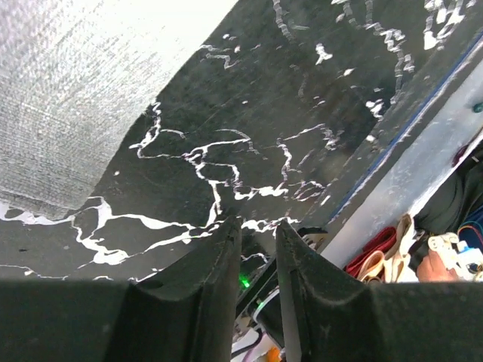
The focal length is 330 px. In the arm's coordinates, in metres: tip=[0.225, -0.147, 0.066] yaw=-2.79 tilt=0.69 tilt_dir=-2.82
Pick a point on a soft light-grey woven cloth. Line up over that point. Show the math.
Soft light-grey woven cloth: pixel (62, 65)
Spot straight below the gripper: (199, 162)
Error right in the picture ≈ -0.039 m
Error up in the picture ≈ 0.072 m
Picture right, in the arm's axes = (cos(yaw), sin(yaw)) = (cos(-2.79), sin(-2.79)) = (-0.939, -0.344)
Picture up, in the arm's axes = (-sin(yaw), cos(yaw)) = (0.344, -0.939)
Move = error right * picture right + error up * picture up = -0.039 * (-0.939, -0.344) + 0.072 * (0.344, -0.939) = (0.061, -0.054) m
Target = tip + move = (0.225, -0.147) + (0.061, -0.054) = (0.286, -0.201) m
Distance to move = sqrt(0.061^2 + (-0.054)^2) = 0.081 m
Lined up before moving (within 0.02 m)? 0.081 >= 0.02, so no
